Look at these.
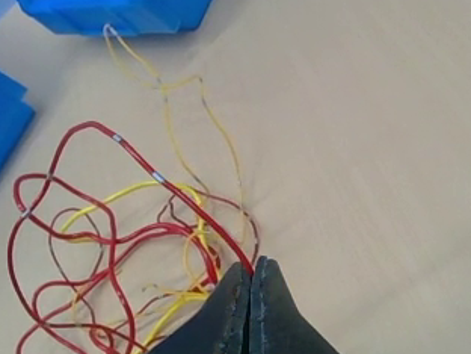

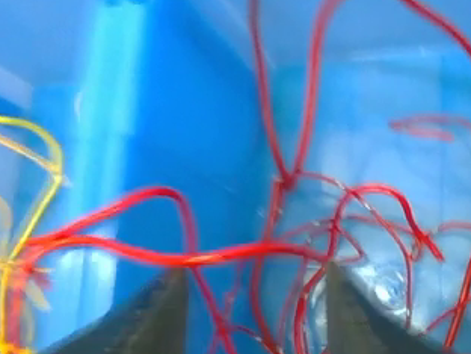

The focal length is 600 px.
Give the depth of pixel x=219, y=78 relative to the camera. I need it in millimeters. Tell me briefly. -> Depth: 254 millimetres.
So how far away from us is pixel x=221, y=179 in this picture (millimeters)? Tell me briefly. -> Approximately 250 millimetres.
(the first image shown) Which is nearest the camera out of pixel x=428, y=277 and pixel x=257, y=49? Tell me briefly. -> Pixel x=428, y=277, it seems.
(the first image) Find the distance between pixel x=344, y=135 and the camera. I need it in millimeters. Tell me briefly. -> Around 305 millimetres.
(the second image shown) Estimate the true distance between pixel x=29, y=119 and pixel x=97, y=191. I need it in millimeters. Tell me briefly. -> 177 millimetres or so.
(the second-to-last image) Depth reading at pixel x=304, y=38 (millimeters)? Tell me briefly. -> About 355 millimetres from the camera.
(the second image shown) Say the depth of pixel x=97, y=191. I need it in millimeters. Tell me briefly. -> 191 millimetres or so.
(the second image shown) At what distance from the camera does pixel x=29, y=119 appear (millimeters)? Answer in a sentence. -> Pixel x=29, y=119 sits about 348 millimetres away.
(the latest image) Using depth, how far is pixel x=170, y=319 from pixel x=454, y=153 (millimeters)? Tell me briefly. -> ~176 millimetres
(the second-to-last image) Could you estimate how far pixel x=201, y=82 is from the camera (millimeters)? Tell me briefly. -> Somewhere near 396 millimetres.
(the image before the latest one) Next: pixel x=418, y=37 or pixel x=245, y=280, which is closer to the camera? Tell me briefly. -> Closer: pixel x=245, y=280
